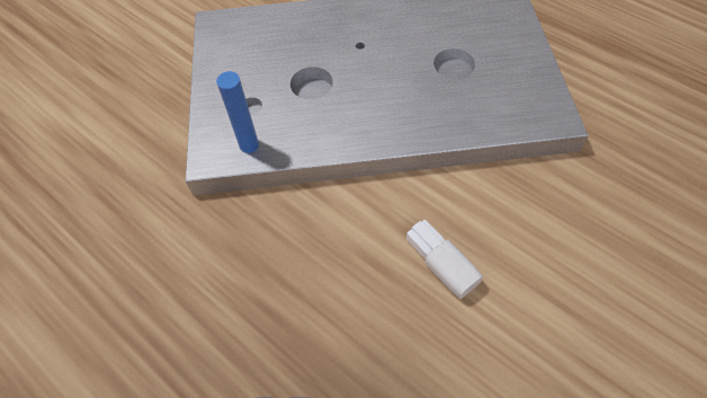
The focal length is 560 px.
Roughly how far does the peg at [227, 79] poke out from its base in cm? 5.0 cm
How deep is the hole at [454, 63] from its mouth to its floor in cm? 0.8 cm
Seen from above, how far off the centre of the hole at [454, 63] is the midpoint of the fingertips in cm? 21.3 cm
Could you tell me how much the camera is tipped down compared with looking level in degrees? 60°
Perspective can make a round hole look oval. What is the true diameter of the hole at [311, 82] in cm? 2.4 cm
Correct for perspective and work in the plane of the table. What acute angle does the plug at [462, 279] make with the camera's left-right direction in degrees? 52°
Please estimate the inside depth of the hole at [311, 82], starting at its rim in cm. 1.0 cm
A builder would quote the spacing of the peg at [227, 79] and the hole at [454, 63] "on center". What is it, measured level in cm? 12.4 cm
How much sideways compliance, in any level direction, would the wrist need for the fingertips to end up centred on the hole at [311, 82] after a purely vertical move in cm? 19.0 cm
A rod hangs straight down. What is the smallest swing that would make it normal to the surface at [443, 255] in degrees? 1°
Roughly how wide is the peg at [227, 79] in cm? 1.0 cm
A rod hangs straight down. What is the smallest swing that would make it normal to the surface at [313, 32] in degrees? 0°
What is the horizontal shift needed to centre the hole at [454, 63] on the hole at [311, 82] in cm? 8.2 cm
